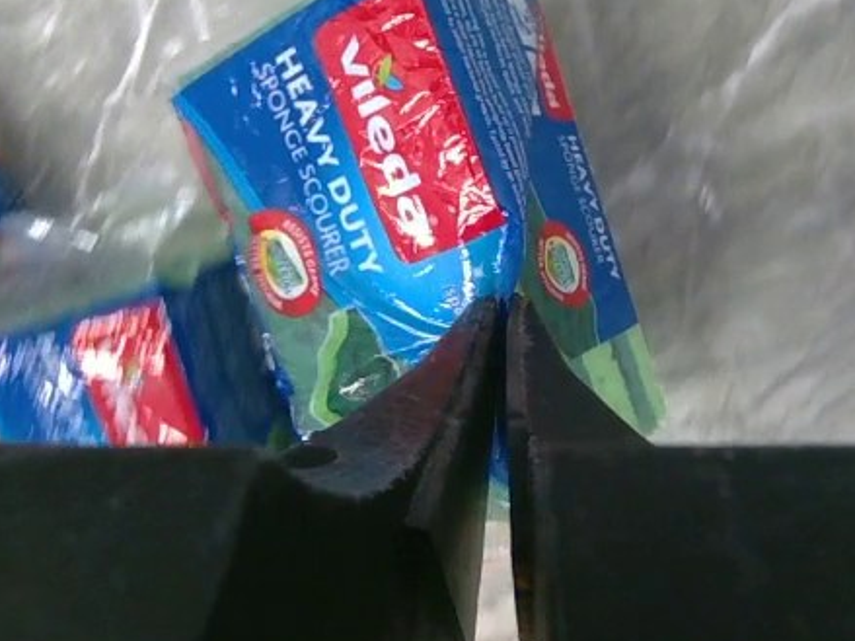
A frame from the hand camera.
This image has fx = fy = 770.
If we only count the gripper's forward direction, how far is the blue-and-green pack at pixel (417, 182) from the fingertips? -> 2.3 cm
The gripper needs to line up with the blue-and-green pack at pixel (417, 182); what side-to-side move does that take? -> left by 1.7 cm
